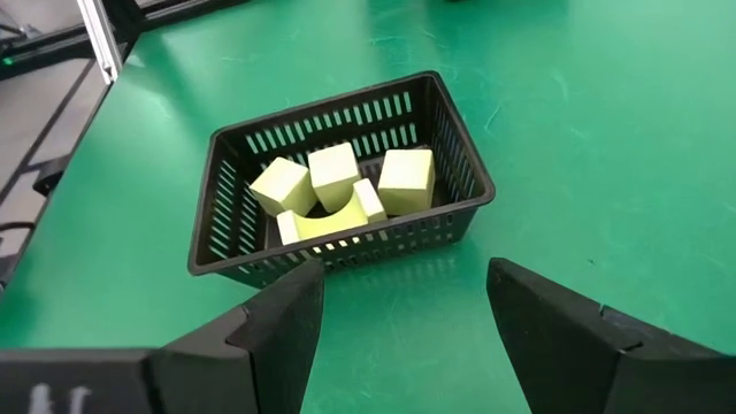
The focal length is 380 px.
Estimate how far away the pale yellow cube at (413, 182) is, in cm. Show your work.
Physical size ≈ 3.2 cm
Edges: (380, 182), (434, 182)
Size in the image = 434 − 380 = 54 px
Distance from the camera = focal length × physical size / size in the image = 380 × 3.2 / 54 = 22.5 cm
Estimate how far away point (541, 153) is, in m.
0.247
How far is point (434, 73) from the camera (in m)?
0.225
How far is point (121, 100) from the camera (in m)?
0.422
